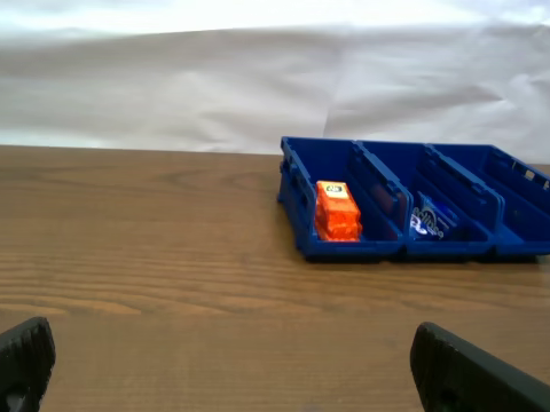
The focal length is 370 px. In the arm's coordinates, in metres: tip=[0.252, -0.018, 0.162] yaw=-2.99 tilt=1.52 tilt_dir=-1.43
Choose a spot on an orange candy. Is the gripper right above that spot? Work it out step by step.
Orange candy: pixel (338, 227)
Going straight down, the gripper lands: below the picture
Error right in the picture ≈ 0.118 m
Error up in the picture ≈ 0.282 m
Picture right, in the arm's axes = (cos(yaw), sin(yaw)) = (cos(-2.99), sin(-2.99)) = (-0.989, -0.151)
Picture up, in the arm's axes = (-sin(yaw), cos(yaw)) = (0.151, -0.989)
Move = error right · picture right + error up · picture up = 0.118 · (-0.989, -0.151) + 0.282 · (0.151, -0.989) = (-0.074, -0.297) m
New position = tip + move = (0.252, -0.018) + (-0.074, -0.297) = (0.178, -0.315) m
Length of the move = √((-0.074)² + (-0.297)²) = 0.306 m
Lined up (within 0.02 m)? 0.306 ≥ 0.02, so no
